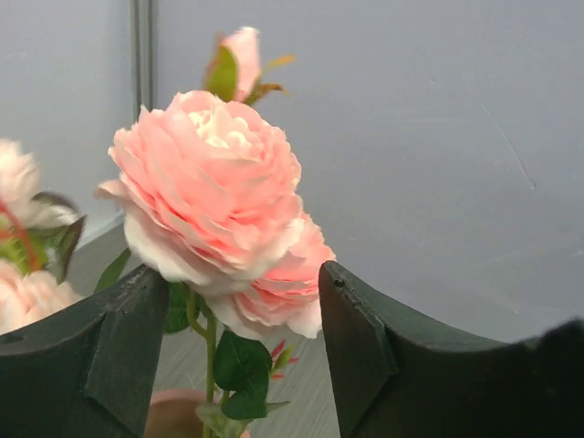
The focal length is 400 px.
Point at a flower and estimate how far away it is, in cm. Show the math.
Location: (204, 186)
Edge pixels: (139, 117), (274, 264)
Span in the image = √((274 - 139)² + (264 - 117)²) = 200 px
Real span ≈ 6.6 cm
Depth = focal length × real span / span in the image = 400 × 6.6 / 200 = 13.2 cm
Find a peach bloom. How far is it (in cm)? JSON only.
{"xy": [279, 303], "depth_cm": 13.6}
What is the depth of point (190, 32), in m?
0.60
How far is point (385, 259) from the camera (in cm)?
57.8
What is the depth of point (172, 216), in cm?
11.7
